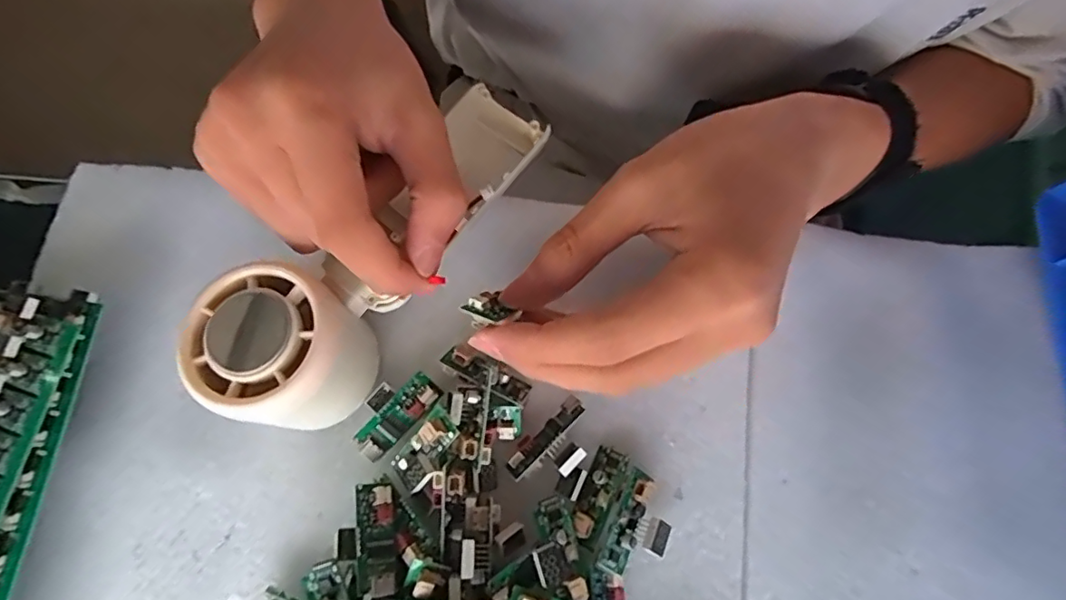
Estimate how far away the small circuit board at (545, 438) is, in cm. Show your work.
Opposite edges: (509, 473), (584, 407)
Actual size ≈ 4.0 cm
Size in pixels = √((584 - 509)² + (473 - 407)²) = 100 px
Focal length ≈ 570 px
Depth = focal length · actual size / size in pixels = 570 · 4.0 / 100 = 22.8 cm
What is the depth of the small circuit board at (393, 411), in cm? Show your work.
Opposite edges: (432, 381), (360, 453)
Actual size ≈ 4.2 cm
Size in pixels = √((432 - 360)² + (453 - 381)²) = 102 px
Depth = focal length · actual size / size in pixels = 570 · 4.2 / 102 = 23.5 cm
